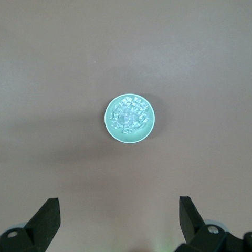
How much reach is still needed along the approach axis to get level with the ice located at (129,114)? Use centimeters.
roughly 41 cm
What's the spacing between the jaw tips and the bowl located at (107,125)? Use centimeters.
roughly 41 cm
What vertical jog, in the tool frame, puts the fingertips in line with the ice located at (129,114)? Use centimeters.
up: 5 cm
